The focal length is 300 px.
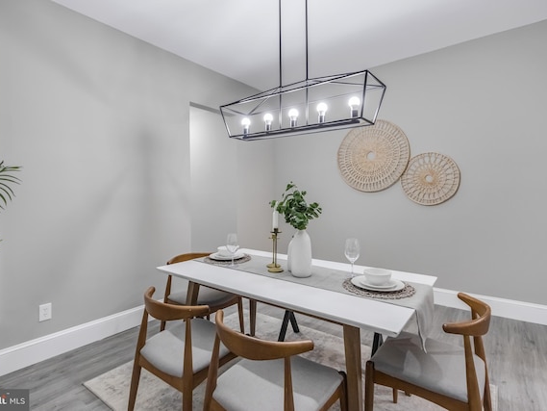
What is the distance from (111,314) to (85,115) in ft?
5.51

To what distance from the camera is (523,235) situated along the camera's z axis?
9.05 feet

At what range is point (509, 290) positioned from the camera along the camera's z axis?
284 cm

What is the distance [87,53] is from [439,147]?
337 centimetres

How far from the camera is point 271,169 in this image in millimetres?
4375

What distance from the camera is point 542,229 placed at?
2681 mm

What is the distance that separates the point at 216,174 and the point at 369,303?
3.45m

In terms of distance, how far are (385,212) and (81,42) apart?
3.31 m

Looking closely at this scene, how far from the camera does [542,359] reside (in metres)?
2.16

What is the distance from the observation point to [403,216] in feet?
11.0

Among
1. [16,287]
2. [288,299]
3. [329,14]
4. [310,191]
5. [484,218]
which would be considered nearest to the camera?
[288,299]

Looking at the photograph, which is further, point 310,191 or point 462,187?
point 310,191

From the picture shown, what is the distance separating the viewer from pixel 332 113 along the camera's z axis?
3800 mm

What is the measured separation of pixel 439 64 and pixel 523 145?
1.13 meters

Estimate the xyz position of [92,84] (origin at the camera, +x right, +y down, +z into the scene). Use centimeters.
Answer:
(-148, -99, 243)

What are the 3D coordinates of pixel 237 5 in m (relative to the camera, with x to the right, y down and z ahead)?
(-0.28, -1.55, 2.31)

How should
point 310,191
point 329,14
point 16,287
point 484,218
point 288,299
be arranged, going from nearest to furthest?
point 288,299, point 16,287, point 329,14, point 484,218, point 310,191

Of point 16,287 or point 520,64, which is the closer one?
point 16,287

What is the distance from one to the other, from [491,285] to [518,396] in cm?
139

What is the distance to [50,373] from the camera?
1.98m

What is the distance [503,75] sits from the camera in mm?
2813

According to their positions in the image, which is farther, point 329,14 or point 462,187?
point 462,187

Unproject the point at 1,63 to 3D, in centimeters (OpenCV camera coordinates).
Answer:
(-181, -95, 196)
